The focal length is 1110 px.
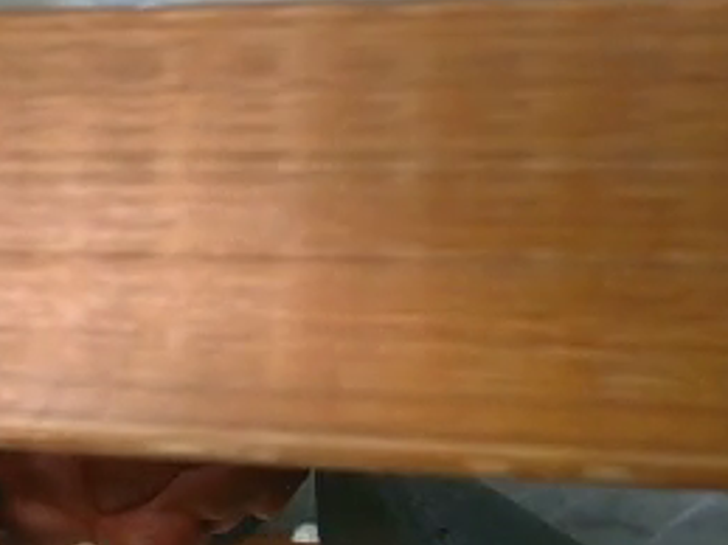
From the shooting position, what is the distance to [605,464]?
42 mm

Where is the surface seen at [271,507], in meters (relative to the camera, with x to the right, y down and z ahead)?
(-0.011, 0.028, 0.133)

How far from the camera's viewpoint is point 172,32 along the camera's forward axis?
4.5cm

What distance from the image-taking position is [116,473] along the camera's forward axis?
0.12 metres

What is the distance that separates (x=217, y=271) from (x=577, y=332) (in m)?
0.01

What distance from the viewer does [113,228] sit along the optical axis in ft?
0.14

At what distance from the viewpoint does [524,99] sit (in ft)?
0.14

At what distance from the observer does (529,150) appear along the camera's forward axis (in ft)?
0.14

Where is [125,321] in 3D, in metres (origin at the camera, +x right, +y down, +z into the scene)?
(-0.010, 0.002, 0.043)

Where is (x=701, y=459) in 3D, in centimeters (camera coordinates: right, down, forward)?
(1.2, 0.7, 4.2)

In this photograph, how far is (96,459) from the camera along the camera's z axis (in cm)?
11.9

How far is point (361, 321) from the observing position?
0.04 meters

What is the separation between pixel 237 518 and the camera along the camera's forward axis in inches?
5.08

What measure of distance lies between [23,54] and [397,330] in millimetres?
19
